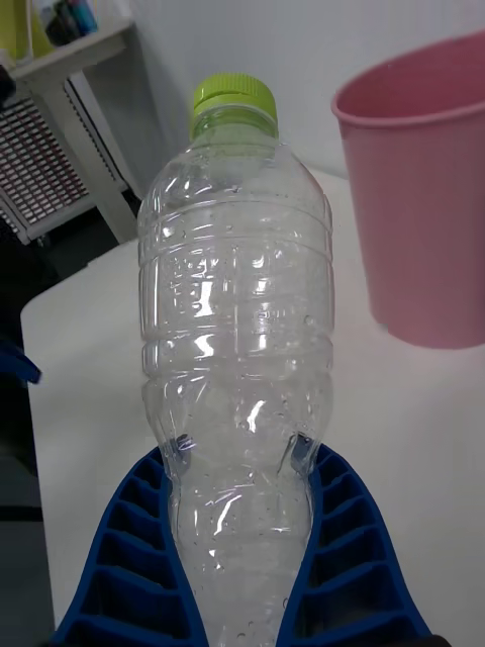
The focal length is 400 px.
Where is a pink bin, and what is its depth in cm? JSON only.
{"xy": [424, 212], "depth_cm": 28.8}
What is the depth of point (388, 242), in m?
0.327
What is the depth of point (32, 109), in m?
2.726
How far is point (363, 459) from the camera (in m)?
0.329
